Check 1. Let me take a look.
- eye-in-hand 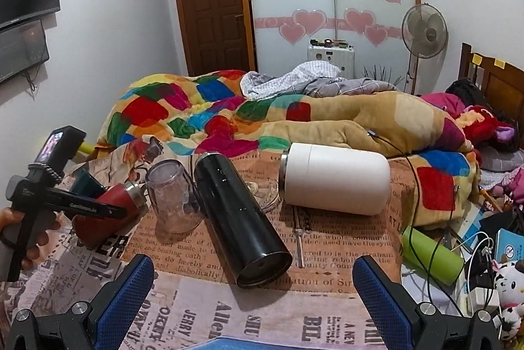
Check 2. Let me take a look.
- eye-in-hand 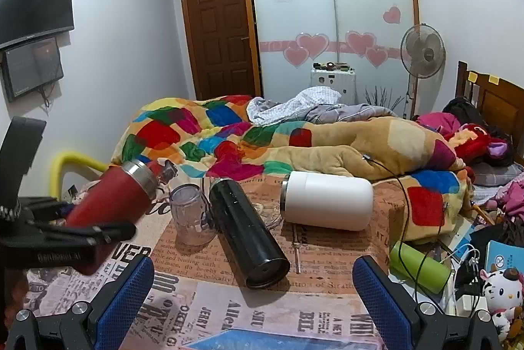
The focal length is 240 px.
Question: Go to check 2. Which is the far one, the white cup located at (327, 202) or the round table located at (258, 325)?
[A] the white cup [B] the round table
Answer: A

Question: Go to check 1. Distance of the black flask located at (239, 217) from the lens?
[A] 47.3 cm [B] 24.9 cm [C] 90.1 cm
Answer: B

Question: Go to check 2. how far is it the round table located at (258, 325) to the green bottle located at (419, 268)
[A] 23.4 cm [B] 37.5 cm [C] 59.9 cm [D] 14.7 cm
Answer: B

